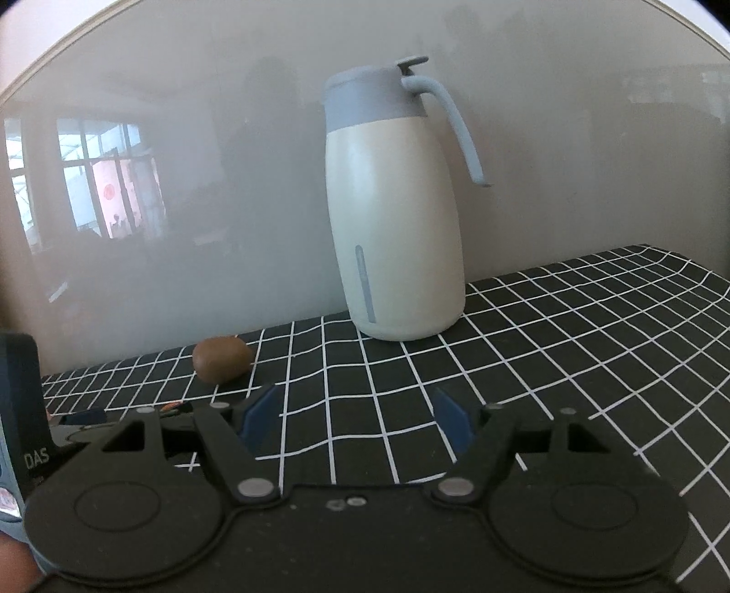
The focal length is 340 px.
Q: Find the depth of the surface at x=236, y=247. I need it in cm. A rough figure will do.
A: roughly 41 cm
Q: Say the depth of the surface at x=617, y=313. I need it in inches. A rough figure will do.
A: roughly 11 in
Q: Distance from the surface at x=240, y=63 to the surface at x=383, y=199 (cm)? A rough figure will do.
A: roughly 27 cm
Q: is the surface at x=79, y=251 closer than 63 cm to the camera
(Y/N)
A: Y
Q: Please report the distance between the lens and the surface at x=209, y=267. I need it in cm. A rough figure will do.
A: roughly 41 cm
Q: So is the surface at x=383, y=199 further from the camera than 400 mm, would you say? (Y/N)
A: N
